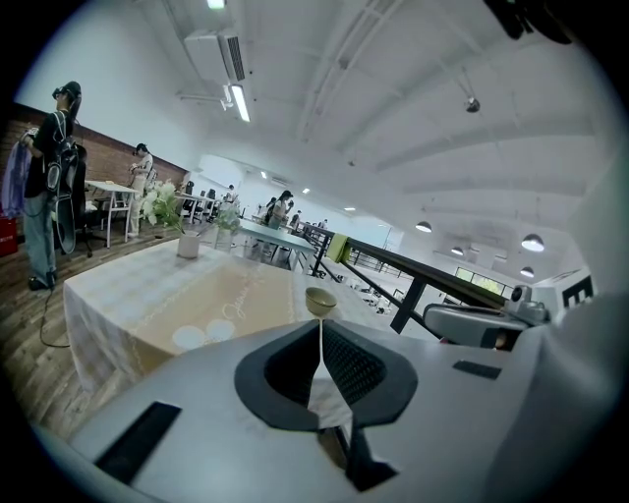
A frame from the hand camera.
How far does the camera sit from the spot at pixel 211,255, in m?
0.574 meters

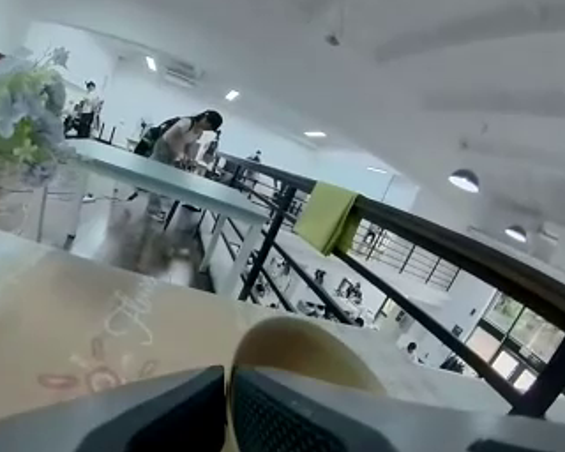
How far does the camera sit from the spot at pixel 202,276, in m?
2.026 meters

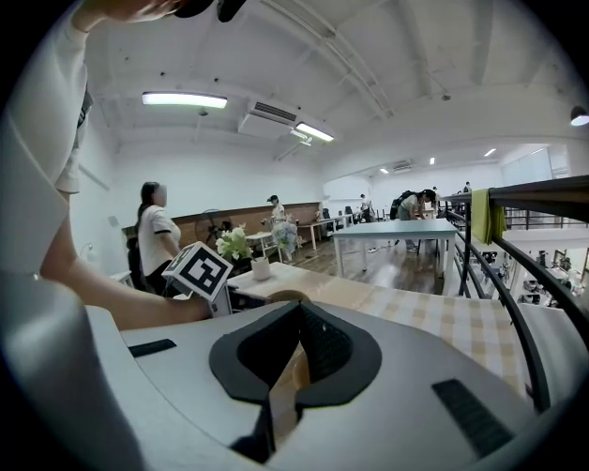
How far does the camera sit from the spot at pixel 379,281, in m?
1.637 meters

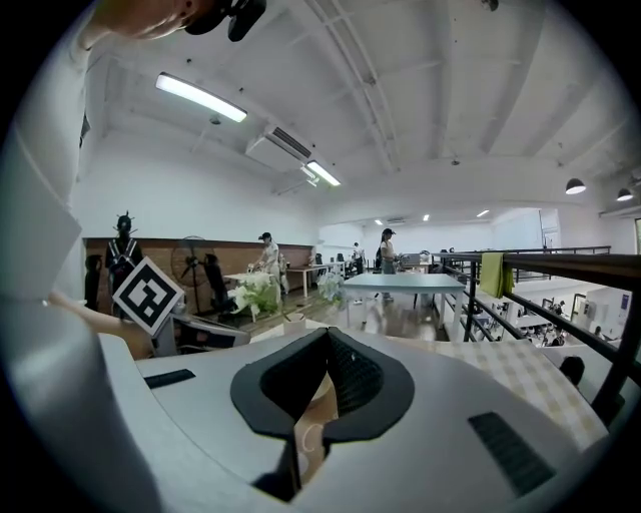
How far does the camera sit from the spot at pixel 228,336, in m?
0.172 meters

